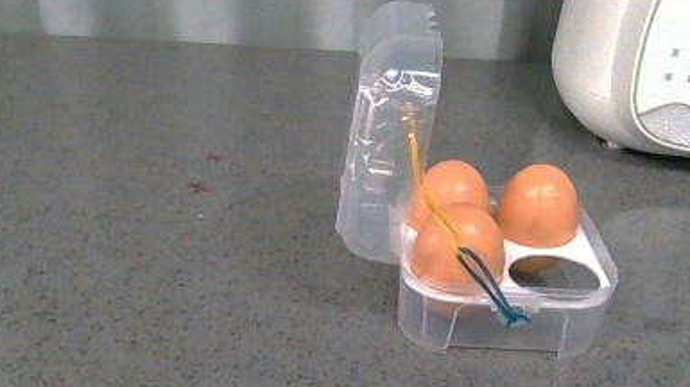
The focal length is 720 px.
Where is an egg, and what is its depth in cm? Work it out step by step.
Location: (538, 212)
Opposite edges: (537, 165), (537, 246)
Size in the image = 246 - 165 = 81 px
True size: about 4.2 cm
Distance from the camera = focal length * true size / size in the image = 720 * 4.2 / 81 = 37.3 cm
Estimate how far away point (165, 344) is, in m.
0.328
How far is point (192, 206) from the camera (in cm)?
44.4
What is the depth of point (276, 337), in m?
0.336
